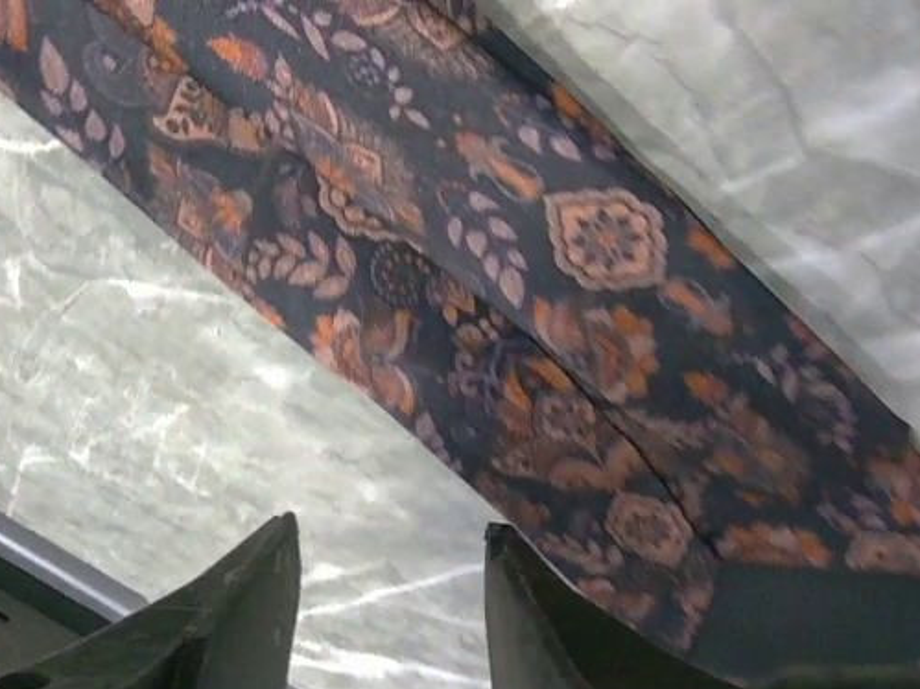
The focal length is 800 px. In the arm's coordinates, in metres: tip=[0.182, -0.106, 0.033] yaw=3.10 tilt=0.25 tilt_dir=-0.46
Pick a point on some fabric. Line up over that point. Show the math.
Fabric: at (384, 175)
Spot straight below the gripper: (416, 455)
Error right in the image ≈ -0.005 m
Error up in the image ≈ 0.061 m
Image right, in the arm's axes = (cos(yaw), sin(yaw)) = (cos(3.10), sin(3.10)) = (-0.999, 0.042)
Image up, in the arm's axes = (-sin(yaw), cos(yaw)) = (-0.042, -0.999)
Move = error right × image right + error up × image up = -0.005 × (-0.999, 0.042) + 0.061 × (-0.042, -0.999) = (0.002, -0.061) m
New position = tip + move = (0.182, -0.106) + (0.002, -0.061) = (0.184, -0.167) m
Distance to move = √(0.002² + (-0.061)²) = 0.061 m
Lined up already (within 0.02 m)? 0.061 ≥ 0.02, so no
